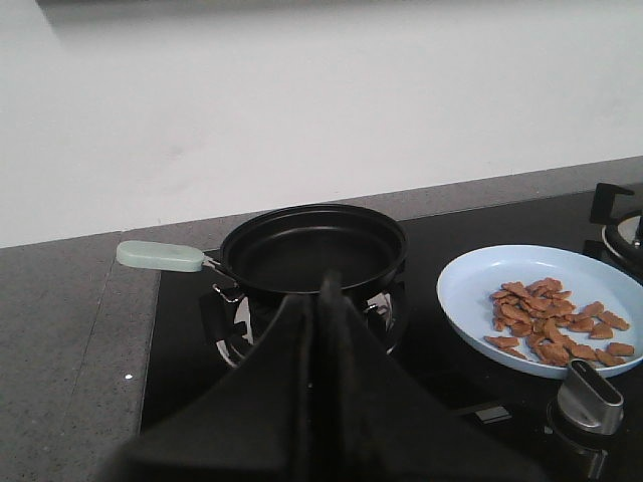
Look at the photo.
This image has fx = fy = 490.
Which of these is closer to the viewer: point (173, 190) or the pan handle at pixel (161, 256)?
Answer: the pan handle at pixel (161, 256)
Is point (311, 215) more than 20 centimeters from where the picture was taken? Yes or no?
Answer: yes
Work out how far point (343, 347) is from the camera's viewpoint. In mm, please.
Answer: approx. 90 millimeters
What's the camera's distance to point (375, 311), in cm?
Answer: approx. 37.9 centimeters
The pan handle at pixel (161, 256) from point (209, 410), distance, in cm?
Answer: approx. 32.9 centimeters
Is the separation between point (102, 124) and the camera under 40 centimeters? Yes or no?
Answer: no
